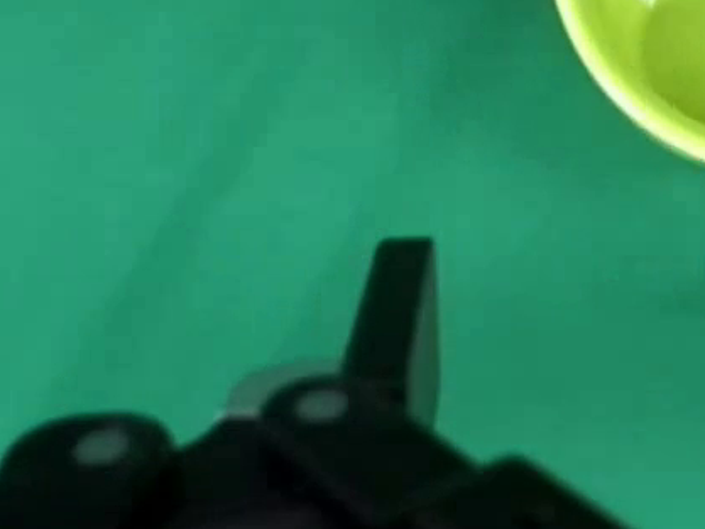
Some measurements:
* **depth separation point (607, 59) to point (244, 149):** 110 mm
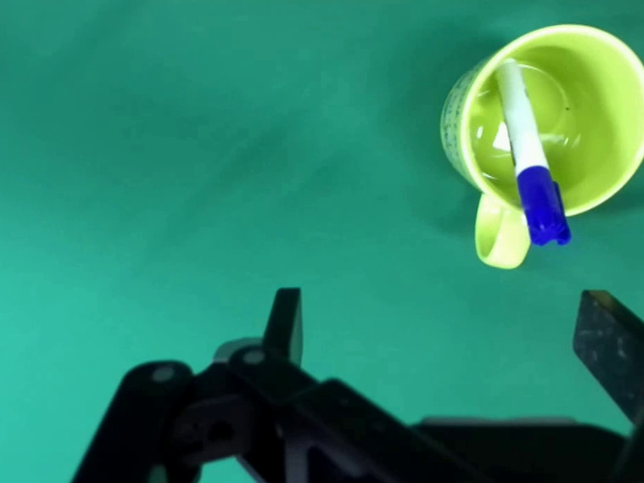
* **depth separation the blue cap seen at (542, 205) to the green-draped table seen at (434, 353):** 140 mm
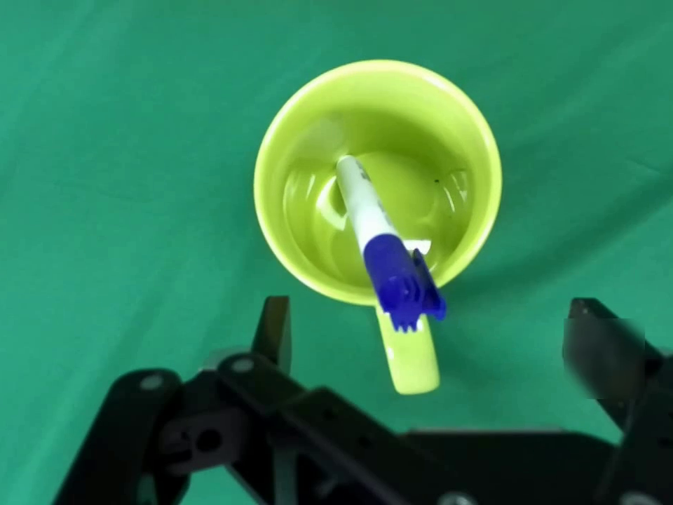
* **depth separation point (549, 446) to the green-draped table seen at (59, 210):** 201 mm
